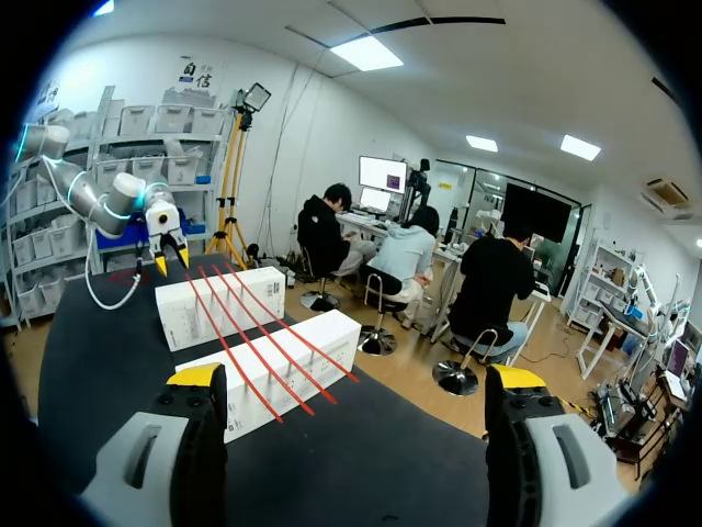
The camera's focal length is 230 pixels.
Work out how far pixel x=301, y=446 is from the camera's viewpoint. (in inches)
Roughly 9.4 in.
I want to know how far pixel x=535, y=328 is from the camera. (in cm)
About 238.9 cm from the camera.
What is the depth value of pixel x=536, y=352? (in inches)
It's 72.2 in away.
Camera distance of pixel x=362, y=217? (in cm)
About 238.9 cm.
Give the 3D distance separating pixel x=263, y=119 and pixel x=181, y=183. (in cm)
Roughly 131.6 cm in a straight line.
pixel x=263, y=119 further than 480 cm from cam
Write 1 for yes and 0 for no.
0
